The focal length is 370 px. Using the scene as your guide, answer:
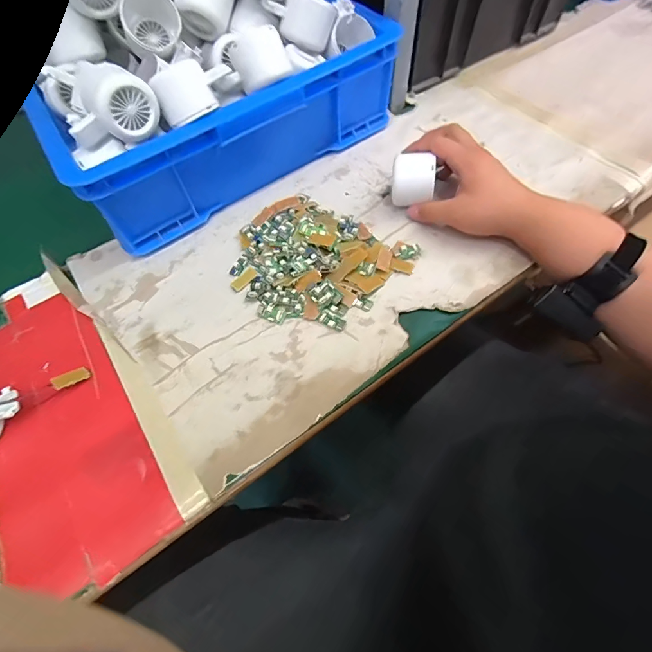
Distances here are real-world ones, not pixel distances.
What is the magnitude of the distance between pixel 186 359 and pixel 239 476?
0.435 feet

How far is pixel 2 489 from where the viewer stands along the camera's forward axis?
32.6cm

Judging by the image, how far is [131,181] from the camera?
378mm

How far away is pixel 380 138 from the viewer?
21.05 inches

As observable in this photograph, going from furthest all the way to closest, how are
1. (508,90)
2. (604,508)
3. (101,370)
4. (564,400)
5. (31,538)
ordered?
(508,90) > (564,400) > (101,370) > (31,538) > (604,508)

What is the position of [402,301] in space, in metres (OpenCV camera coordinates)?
(0.082, -0.026, 0.396)

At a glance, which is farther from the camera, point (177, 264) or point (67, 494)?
point (177, 264)

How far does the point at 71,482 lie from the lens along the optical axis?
326 mm

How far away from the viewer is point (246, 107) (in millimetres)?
394

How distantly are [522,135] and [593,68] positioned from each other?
0.705 ft

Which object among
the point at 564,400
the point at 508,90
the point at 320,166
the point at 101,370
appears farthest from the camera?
the point at 508,90

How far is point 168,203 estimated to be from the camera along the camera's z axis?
0.428 metres

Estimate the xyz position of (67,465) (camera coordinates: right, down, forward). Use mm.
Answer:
(-233, 126, 334)

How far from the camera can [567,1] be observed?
0.741 metres

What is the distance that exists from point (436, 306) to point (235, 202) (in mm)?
289

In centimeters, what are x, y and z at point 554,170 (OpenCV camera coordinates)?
(30.0, -20.4, 48.6)

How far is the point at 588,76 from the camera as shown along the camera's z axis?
56.7 cm

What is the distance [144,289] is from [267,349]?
170mm

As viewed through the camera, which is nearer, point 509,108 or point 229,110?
point 229,110

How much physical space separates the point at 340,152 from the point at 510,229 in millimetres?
259

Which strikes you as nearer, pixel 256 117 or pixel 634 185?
pixel 256 117

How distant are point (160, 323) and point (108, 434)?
0.399 ft

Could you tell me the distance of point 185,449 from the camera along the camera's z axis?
0.339 m
